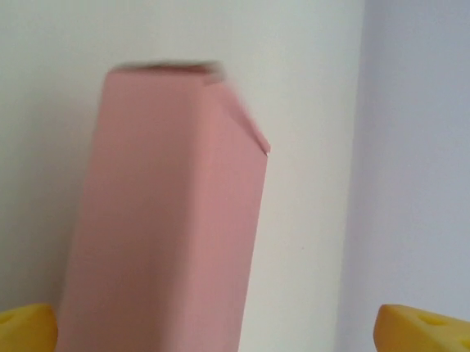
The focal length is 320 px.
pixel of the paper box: <167, 230>
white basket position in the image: not in this picture
